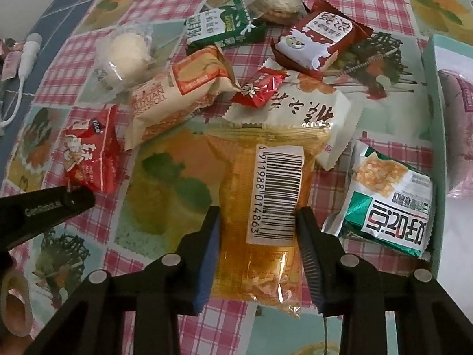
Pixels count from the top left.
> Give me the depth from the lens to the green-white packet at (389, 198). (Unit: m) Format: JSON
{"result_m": 0.130}
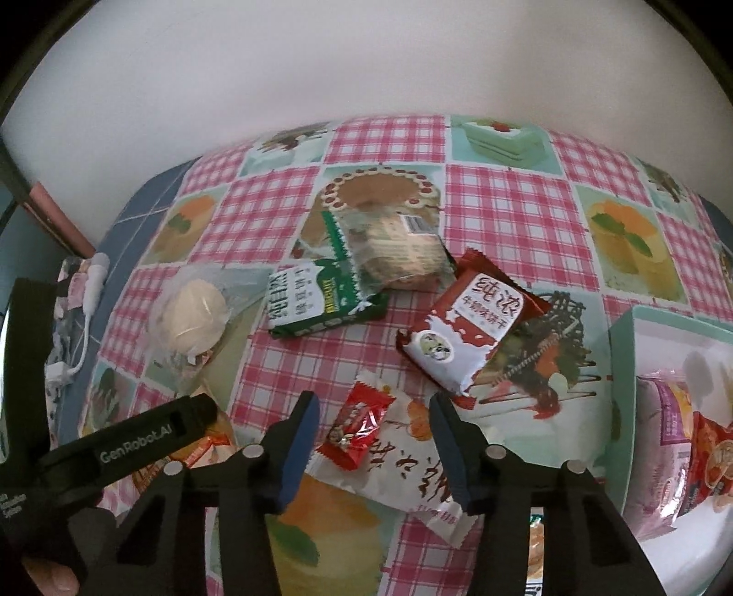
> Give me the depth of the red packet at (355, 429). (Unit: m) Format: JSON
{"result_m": 0.134}
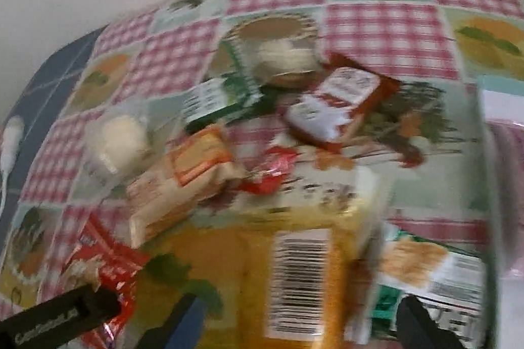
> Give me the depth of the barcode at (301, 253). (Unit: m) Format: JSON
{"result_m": 0.137}
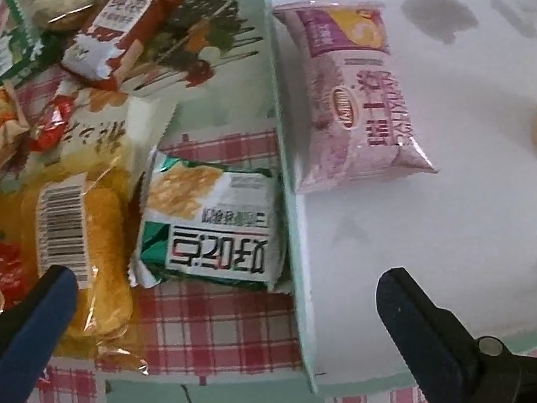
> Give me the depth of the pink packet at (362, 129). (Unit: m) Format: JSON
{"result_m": 0.142}
